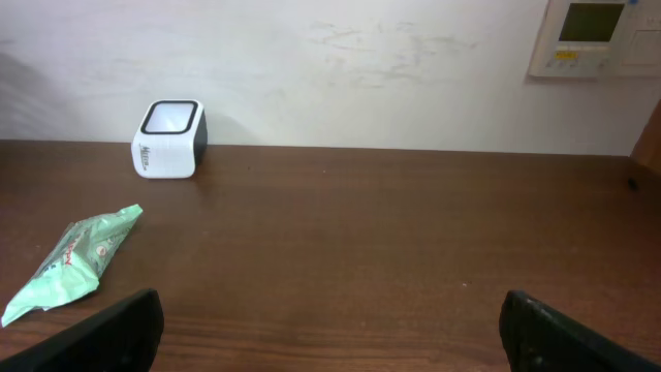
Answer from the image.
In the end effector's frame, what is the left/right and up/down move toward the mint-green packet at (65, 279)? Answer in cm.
left by 23.0cm; down by 12.5cm
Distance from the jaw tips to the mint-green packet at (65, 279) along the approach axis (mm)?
156mm
